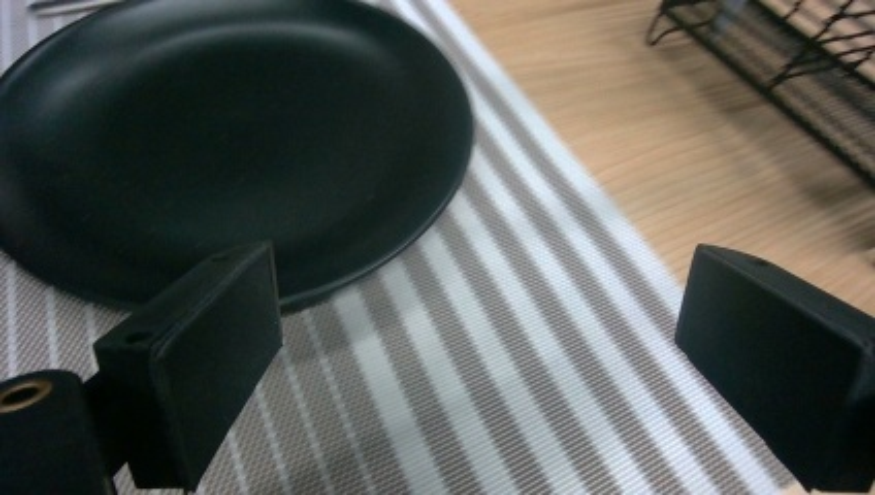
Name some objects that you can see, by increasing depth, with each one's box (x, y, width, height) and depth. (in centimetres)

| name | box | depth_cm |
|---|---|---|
| striped placemat | [0, 0, 790, 493] | 18.7 |
| black plate | [0, 0, 473, 307] | 21.4 |

